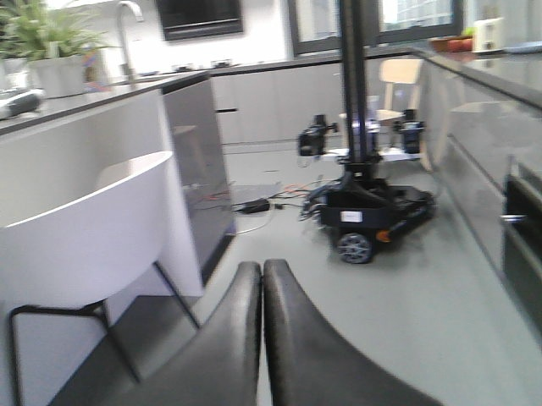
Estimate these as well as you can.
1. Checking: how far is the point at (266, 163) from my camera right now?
about 3.78 metres
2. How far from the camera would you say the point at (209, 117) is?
about 2.09 metres
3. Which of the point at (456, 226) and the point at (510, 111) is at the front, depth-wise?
the point at (510, 111)
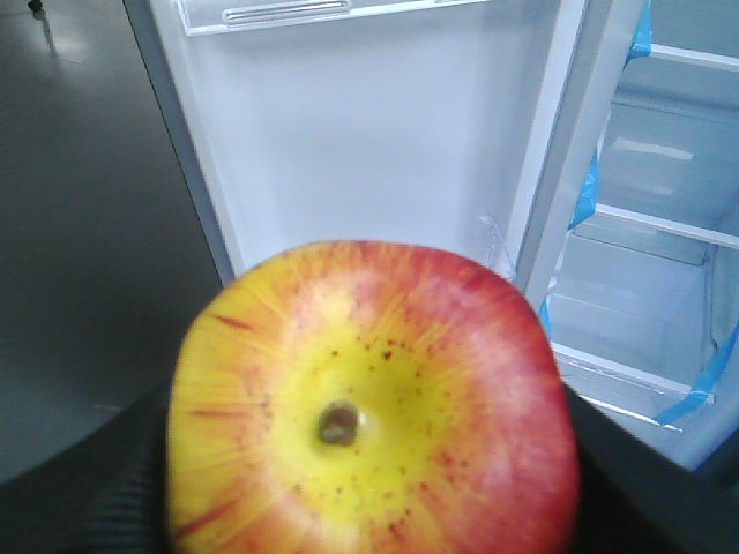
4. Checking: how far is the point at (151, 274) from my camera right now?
about 1.67 metres
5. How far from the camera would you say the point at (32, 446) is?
about 1.33 metres
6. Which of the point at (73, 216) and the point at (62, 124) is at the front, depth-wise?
the point at (73, 216)
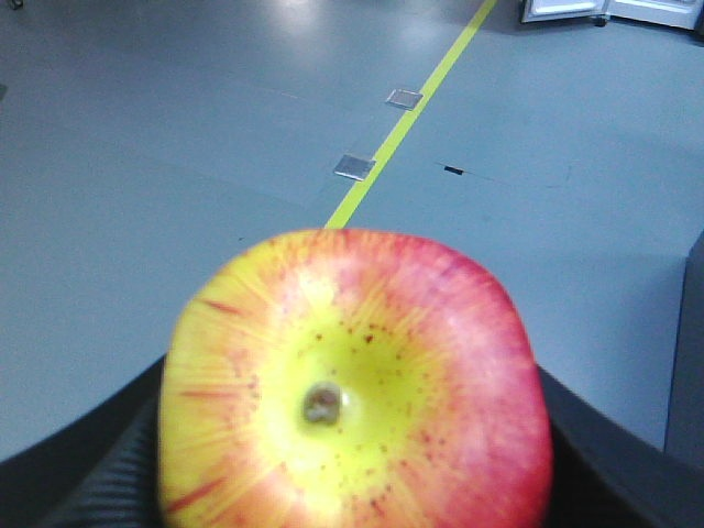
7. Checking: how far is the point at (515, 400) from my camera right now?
about 0.09 metres
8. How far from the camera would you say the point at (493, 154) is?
about 1.91 metres
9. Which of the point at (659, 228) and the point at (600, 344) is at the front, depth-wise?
the point at (600, 344)
